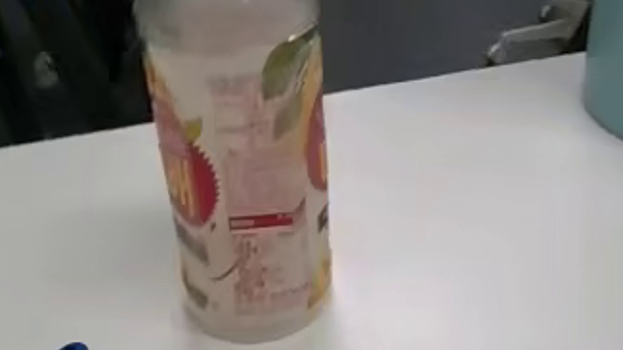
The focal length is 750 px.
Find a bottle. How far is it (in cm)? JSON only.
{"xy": [234, 108], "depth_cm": 26.7}
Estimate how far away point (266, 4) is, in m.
0.254
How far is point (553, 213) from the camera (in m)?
0.405
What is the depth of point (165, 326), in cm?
33.2
